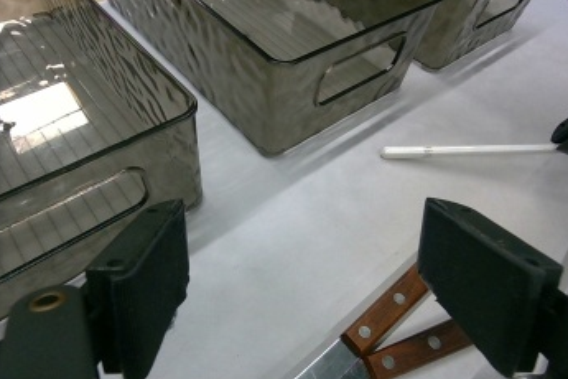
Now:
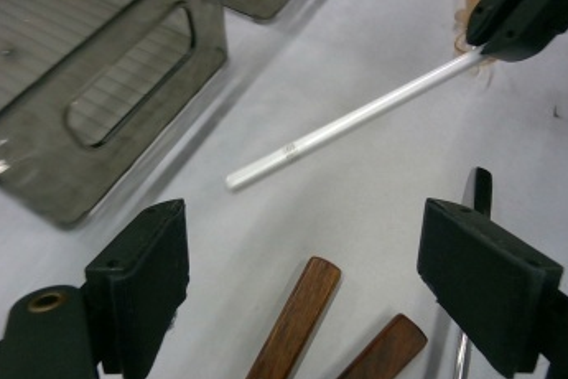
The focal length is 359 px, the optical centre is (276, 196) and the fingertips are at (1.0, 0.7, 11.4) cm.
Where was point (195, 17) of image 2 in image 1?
[405, 45]
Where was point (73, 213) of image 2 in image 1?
[279, 145]
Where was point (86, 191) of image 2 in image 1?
[297, 133]
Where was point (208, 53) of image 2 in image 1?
[394, 75]
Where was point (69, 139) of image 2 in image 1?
[313, 93]
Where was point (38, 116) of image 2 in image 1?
[310, 70]
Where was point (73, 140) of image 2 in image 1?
[313, 95]
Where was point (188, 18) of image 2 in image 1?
[401, 45]
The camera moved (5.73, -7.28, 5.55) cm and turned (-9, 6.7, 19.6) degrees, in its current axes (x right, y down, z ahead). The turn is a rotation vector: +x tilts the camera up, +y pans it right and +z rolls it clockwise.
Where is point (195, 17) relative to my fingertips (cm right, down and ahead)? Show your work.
Match in image 1: (405, 45)
Lens distortion: small
Corrected for the turn = (405, 45) rotated by (9, -6.7, -19.6) degrees = (299, -51)
Disparity in x = 299 - 195 = 104 px
Pixels from centre = 299 - 276 = 23 px
Depth = (focal length · move right - pixels from centre · move ahead) / disparity = (359 · 5.73 - 23 · 5.55) / 104 = (2057.07 - 127.65) / 104 = 1929.42 / 104 = 18.6 cm
Right of the camera ≈ -4.3 cm
Down from the camera ≈ -9.4 cm
From the fingertips = (right, down, depth) - fingertips = (-4.3, -9.4, 18.6) - (1.0, 0.7, 11.4) = (-5.3, -10.1, 7.2) cm
If I closed now, would that point be between the fingertips? no
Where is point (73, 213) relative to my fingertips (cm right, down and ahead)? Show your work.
Match in image 1: (279, 145)
Lens distortion: small
Corrected for the turn = (279, 145) rotated by (9, -6.7, -19.6) degrees = (209, 95)
Disparity in x = 209 - 73 = 136 px
Pixels from centre = 209 - 276 = -67 px
Depth = (focal length · move right - pixels from centre · move ahead) / disparity = (359 · 5.73 - (-67) · 5.55) / 136 = (2057.07 - (-371.85)) / 136 = 2428.92 / 136 = 17.9 cm
Right of the camera = (x - centre x) · depth / focal length = (73 - 276) · 17.9 / 359 = -10.1 cm
Down from the camera = (y - centre y) · depth / focal length = (213 - 196) · 17.9 / 359 = 0.8 cm
From the fingertips = (right, down, depth) - fingertips = (-10.1, 0.8, 17.9) - (1.0, 0.7, 11.4) = (-11.1, 0.1, 6.5) cm
If I closed now, would that point be between the fingertips? no
